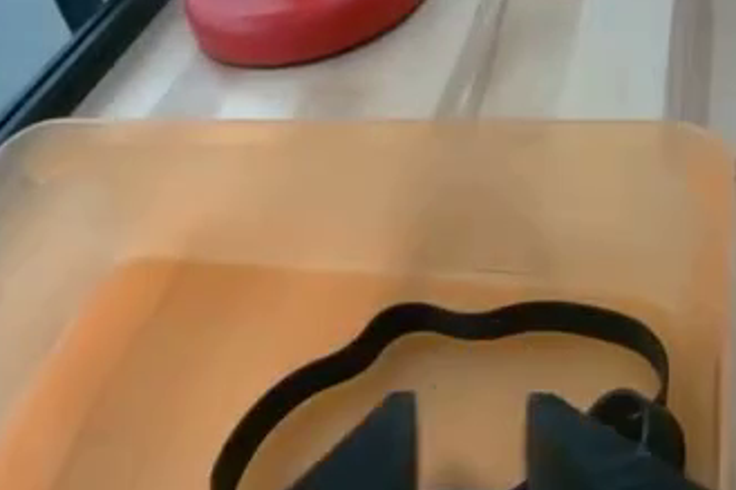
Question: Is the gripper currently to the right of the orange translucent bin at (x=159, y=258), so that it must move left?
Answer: Yes

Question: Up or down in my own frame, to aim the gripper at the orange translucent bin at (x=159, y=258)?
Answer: Down

